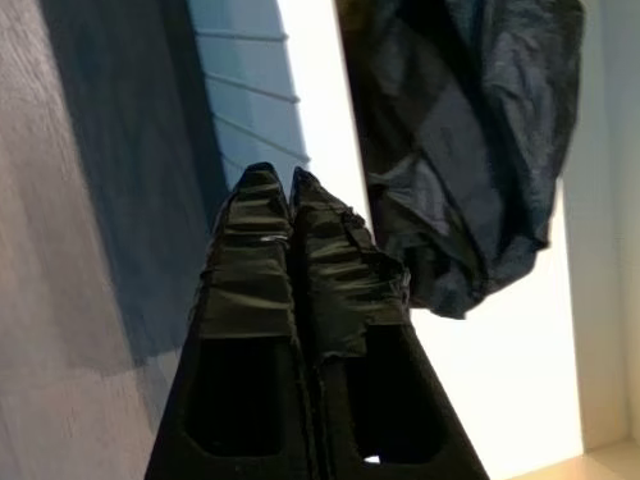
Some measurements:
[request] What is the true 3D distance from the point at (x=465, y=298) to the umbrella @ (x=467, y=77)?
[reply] approx. 98 millimetres
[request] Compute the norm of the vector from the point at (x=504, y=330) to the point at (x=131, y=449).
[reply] approx. 402 millimetres
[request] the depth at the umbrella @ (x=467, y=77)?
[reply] approx. 332 millimetres
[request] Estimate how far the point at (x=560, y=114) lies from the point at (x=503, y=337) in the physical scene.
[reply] approx. 183 millimetres
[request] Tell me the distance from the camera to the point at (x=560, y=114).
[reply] approx. 332 millimetres
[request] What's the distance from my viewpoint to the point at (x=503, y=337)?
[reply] approx. 483 millimetres
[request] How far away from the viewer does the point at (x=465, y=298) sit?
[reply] approx. 372 millimetres
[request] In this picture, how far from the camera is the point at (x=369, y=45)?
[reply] approx. 339 millimetres
